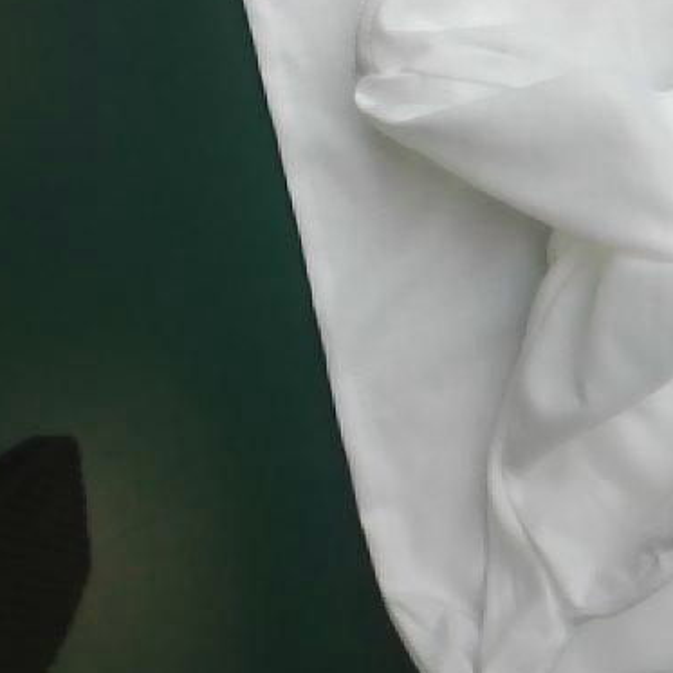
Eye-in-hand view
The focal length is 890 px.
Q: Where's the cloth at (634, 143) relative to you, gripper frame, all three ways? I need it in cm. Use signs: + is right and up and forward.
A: (5.9, 1.8, 12.9)
